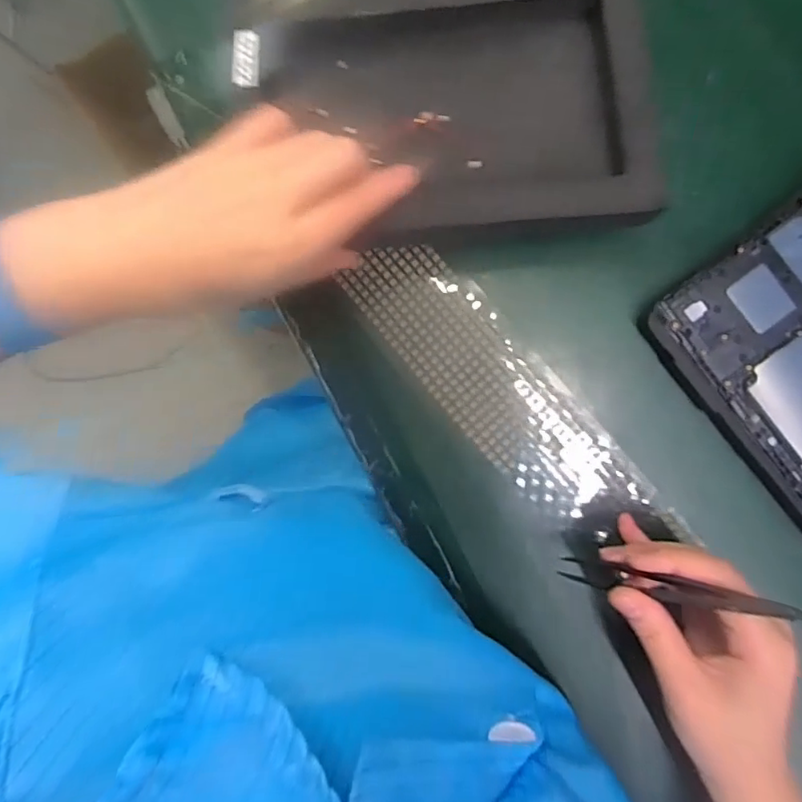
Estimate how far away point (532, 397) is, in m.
0.338
